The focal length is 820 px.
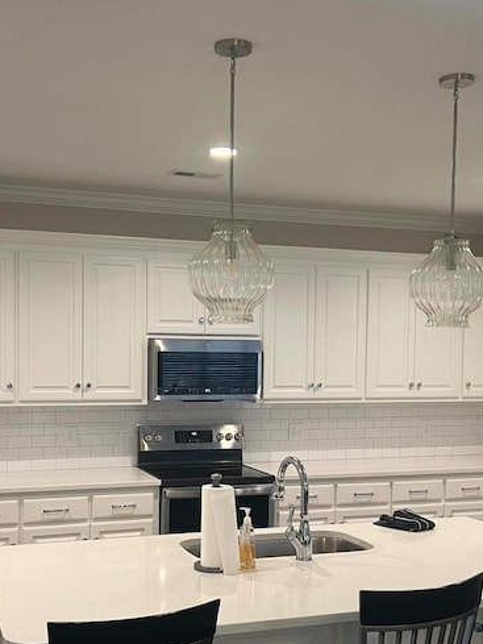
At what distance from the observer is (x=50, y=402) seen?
4.96m

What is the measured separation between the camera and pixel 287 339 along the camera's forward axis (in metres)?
5.53

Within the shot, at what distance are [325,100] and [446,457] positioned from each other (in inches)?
144

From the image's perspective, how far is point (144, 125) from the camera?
3.74m

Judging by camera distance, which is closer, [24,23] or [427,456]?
[24,23]

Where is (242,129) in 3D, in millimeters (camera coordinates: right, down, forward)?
(5, -854, 3767)

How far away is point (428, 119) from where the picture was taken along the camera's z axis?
11.7 ft

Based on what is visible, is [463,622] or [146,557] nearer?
[463,622]

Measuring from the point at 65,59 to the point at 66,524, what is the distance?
2739 mm

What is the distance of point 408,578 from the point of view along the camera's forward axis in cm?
277

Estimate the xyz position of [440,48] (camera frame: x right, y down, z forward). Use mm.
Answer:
(646, -886, 2778)

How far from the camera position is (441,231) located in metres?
6.26

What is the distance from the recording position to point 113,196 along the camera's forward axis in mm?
5354

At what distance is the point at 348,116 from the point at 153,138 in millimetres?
960

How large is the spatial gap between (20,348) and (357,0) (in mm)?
3148

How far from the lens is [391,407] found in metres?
6.11

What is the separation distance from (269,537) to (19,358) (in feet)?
7.14

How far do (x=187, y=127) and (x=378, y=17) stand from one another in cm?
137

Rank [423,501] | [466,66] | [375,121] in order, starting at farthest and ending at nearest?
[423,501], [375,121], [466,66]

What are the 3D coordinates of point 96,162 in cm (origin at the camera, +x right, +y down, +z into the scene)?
(-78, -85, 448)

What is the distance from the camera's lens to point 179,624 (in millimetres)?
1948

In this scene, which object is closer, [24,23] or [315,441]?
[24,23]

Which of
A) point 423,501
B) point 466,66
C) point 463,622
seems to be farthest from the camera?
point 423,501
